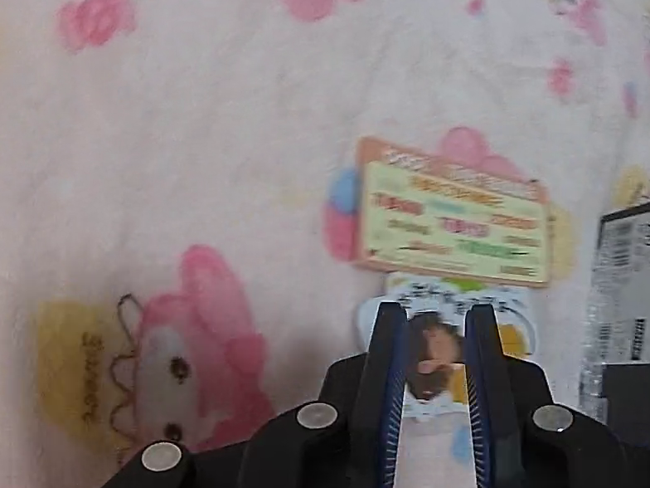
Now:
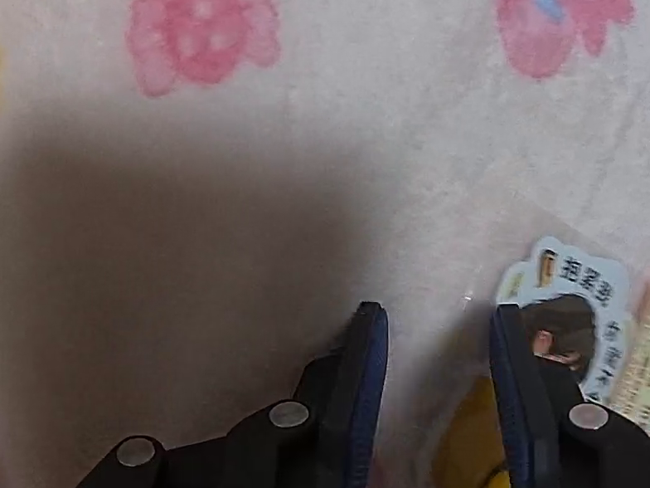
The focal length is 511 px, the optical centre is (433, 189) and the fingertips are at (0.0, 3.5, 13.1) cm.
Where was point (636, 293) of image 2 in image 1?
[418, 163]
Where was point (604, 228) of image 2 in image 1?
[381, 115]
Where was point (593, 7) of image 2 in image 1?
out of view
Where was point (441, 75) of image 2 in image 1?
[237, 24]
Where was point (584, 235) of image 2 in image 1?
[366, 119]
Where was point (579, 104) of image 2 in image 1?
[347, 33]
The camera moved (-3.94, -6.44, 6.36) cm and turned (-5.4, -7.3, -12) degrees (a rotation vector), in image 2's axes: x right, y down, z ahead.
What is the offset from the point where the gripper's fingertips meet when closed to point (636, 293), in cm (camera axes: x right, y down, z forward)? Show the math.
Same point in image 1: (418, 163)
Lens distortion: large, but it has little effect on this depth
With the camera's turn undone = (418, 163) rotated by (5.4, 7.3, 12) degrees = (494, 119)
Disparity in y = 119 - 293 = -174 px
Pixels from centre = 119 - 189 = -70 px
Depth = (focal length * move down - pixels from centre * move ahead) / disparity = (511 * (-6.44) - (-70) * 6.36) / (-174) = (-3290.84 - (-445.2)) / (-174) = -2845.64 / (-174) = 16.4 cm
Right of the camera ~ 7.0 cm
Down from the camera ~ 3.6 cm
From the fingertips = (right, down, depth) - fingertips = (7.0, 3.6, 16.4) - (0.0, 3.5, 13.1) = (7.0, 0.1, 3.3) cm
Would closing now pinch that exact spot? no
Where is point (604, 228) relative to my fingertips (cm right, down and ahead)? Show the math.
Same point in image 1: (381, 115)
Lens distortion: small
With the camera's turn undone = (381, 115) rotated by (5.4, 7.3, 12) degrees = (467, 63)
Disparity in y = 63 - 228 = -165 px
Pixels from centre = 63 - 189 = -126 px
Depth = (focal length * move down - pixels from centre * move ahead) / disparity = (511 * (-6.44) - (-126) * 6.36) / (-165) = (-3290.84 - (-801.36)) / (-165) = -2489.48 / (-165) = 15.1 cm
Right of the camera ~ 5.3 cm
Down from the camera ~ 1.2 cm
From the fingertips = (right, down, depth) - fingertips = (5.3, 1.2, 15.1) - (0.0, 3.5, 13.1) = (5.3, -2.3, 2.0) cm
Would closing now pinch that exact spot? no
